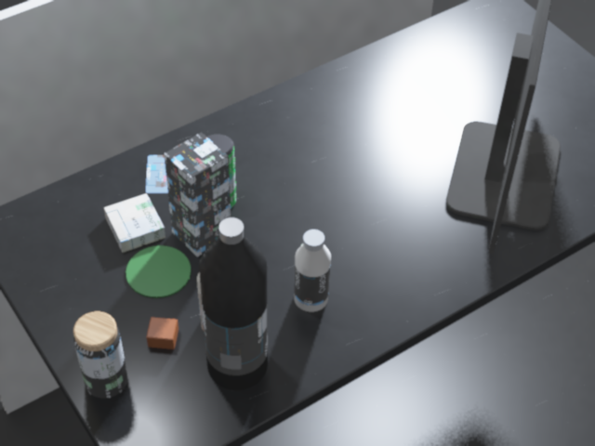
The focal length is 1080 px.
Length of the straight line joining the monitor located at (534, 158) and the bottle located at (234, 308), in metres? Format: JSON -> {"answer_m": 0.69}
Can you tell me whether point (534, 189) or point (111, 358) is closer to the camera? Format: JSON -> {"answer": "point (111, 358)"}
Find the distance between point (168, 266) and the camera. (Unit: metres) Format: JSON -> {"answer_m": 1.68}
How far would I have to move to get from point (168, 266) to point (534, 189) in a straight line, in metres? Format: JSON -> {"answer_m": 0.62}
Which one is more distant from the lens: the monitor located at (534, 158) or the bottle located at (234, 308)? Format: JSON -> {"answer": "monitor"}
